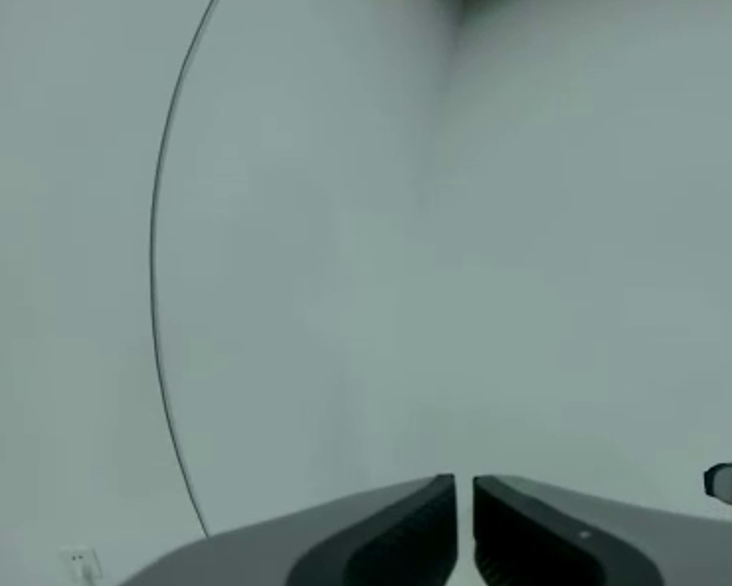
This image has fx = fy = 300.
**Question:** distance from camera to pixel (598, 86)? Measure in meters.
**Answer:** 0.638 m

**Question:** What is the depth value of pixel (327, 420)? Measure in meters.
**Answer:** 0.871 m

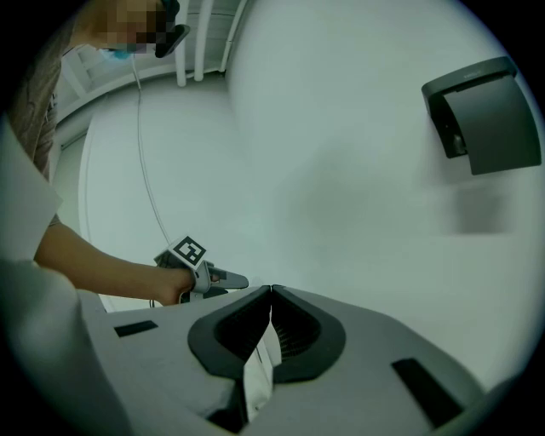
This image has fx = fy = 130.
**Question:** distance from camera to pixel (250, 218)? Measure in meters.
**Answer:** 1.041 m

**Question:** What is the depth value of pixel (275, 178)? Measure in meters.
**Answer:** 0.700 m

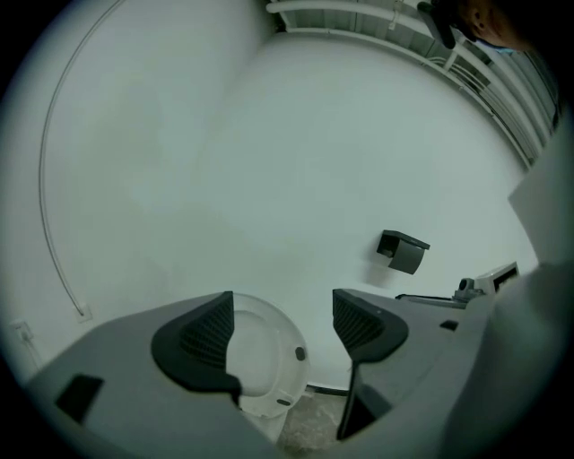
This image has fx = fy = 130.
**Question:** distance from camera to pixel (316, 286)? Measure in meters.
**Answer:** 0.569 m

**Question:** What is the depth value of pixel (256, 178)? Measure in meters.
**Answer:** 0.618 m

